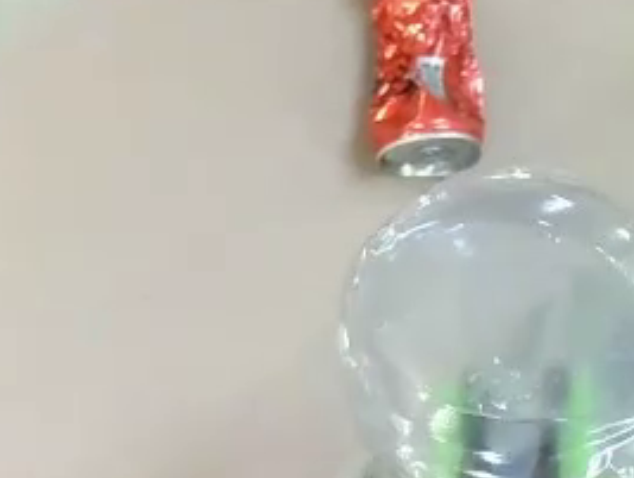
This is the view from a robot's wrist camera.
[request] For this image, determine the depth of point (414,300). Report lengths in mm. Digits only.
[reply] 115
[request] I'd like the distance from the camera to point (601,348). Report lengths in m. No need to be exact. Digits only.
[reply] 0.11
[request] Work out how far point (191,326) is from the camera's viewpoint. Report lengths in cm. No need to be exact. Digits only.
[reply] 38
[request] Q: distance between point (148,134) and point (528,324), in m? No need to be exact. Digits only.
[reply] 0.32
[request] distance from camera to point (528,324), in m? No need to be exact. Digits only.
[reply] 0.11
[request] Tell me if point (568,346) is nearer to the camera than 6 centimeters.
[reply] no
